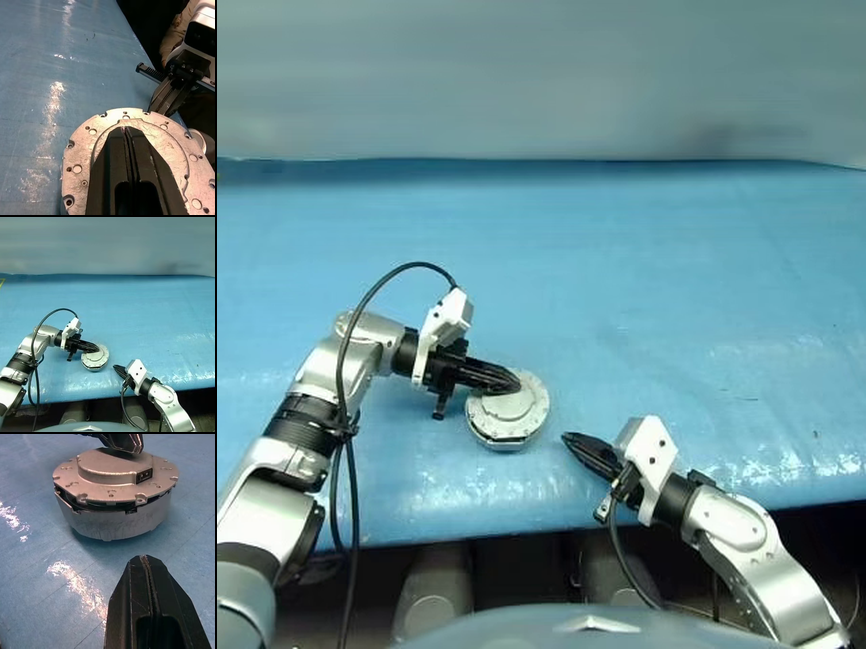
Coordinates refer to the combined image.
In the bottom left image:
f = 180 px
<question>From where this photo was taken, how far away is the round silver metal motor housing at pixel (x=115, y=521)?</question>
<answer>12.3 centimetres</answer>
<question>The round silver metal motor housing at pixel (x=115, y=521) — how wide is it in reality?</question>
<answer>9.2 centimetres</answer>
